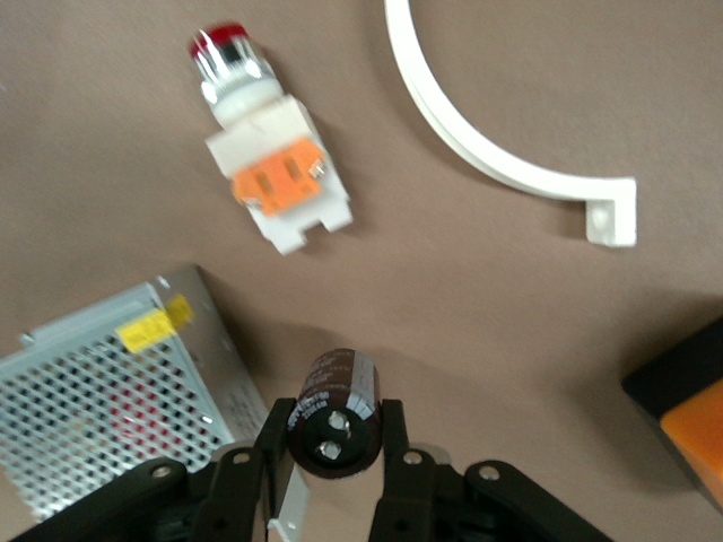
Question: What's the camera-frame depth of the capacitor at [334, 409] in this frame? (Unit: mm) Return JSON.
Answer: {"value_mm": 135}

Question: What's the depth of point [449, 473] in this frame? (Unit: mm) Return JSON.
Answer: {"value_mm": 120}

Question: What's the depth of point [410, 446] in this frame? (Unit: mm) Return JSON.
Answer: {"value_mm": 128}

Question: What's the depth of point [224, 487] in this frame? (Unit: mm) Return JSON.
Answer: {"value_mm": 101}

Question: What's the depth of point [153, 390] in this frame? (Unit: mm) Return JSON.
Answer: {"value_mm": 169}

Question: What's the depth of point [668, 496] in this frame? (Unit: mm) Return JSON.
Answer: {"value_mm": 214}

